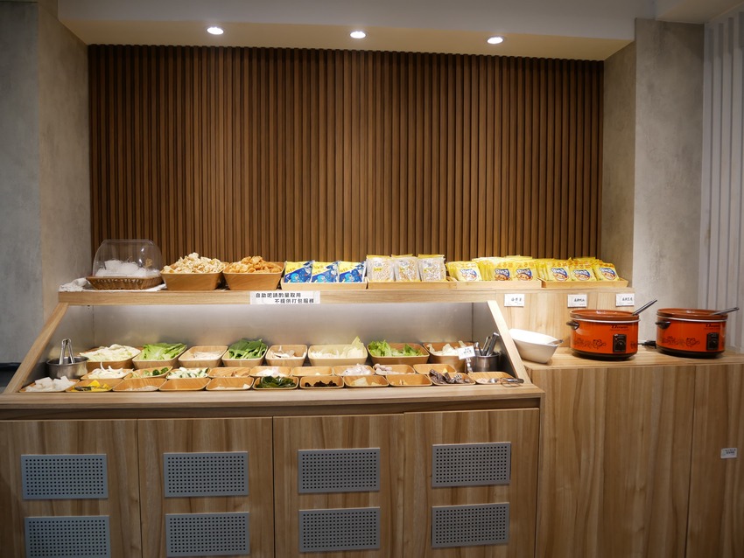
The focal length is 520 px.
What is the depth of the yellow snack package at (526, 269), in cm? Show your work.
Edges: (512, 269), (536, 269)
Physical size ≈ 13.8 cm
Size in pixels = 536 − 512 = 24 px
Distance from the camera = focal length × physical size ÷ size in pixels = 520 × 13.8 ÷ 24 = 299.0 cm
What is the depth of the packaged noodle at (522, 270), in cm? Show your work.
Edges: (511, 270), (537, 270)
Physical size ≈ 14.1 cm
Size in pixels = 537 − 511 = 26 px
Distance from the camera = focal length × physical size ÷ size in pixels = 520 × 14.1 ÷ 26 = 282.0 cm
